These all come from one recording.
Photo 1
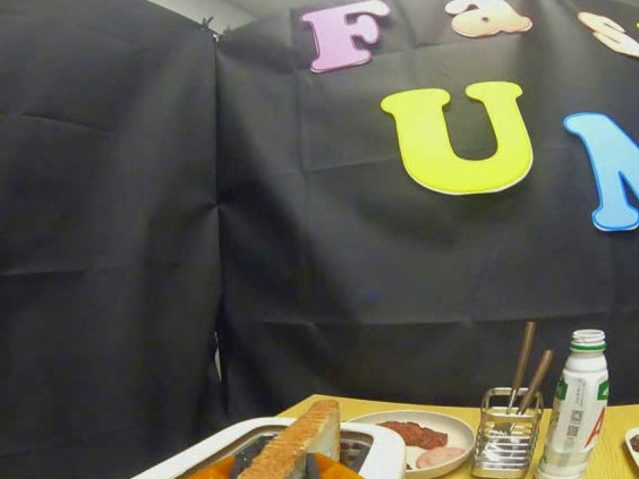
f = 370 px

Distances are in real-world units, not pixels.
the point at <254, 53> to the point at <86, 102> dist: 571 mm
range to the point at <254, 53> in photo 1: 1019 mm
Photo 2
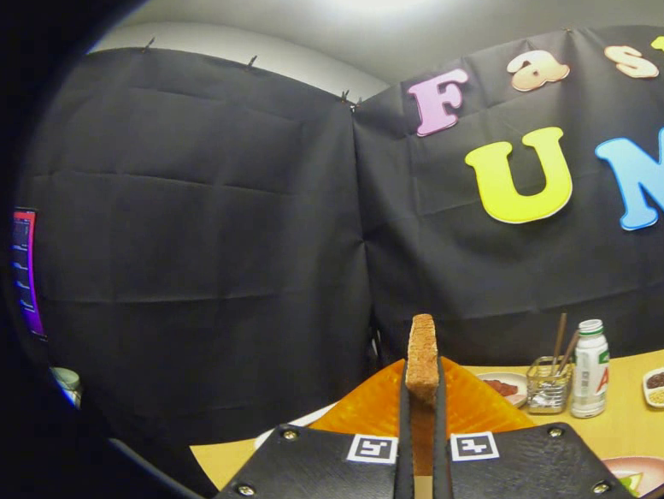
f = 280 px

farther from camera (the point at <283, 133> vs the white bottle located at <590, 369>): the point at <283, 133>
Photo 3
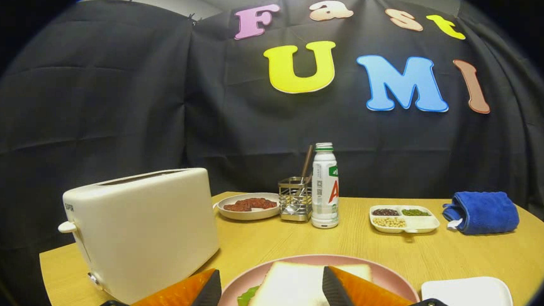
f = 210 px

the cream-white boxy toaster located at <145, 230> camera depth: 182 mm
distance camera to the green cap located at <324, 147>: 434 mm
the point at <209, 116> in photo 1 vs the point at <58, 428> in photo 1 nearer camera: the point at <58, 428> in photo 1
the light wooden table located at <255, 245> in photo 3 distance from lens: 349 mm
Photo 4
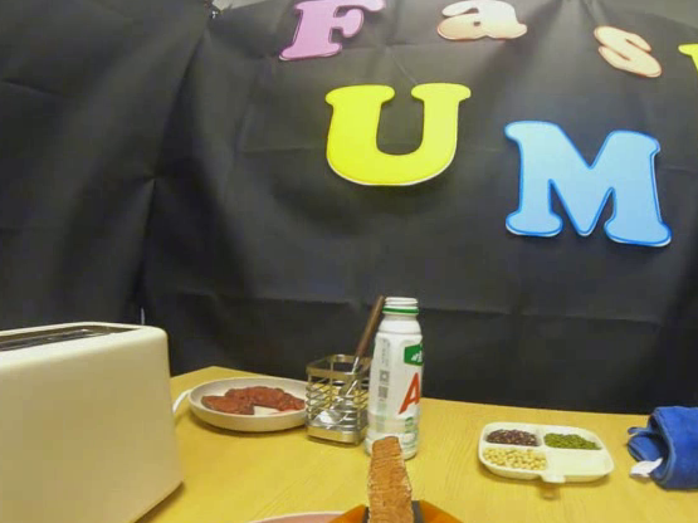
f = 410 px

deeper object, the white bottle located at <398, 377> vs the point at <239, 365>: the point at <239, 365>
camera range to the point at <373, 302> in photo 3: 71 mm
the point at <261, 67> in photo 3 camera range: 886 mm
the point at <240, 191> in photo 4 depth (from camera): 928 mm
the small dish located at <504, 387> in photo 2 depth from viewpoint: 438 mm
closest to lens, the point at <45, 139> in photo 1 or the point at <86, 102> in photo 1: the point at <45, 139> in photo 1
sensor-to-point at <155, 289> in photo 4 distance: 951 mm
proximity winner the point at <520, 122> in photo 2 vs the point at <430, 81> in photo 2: the point at <520, 122> in photo 2
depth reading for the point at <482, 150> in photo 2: 741 mm
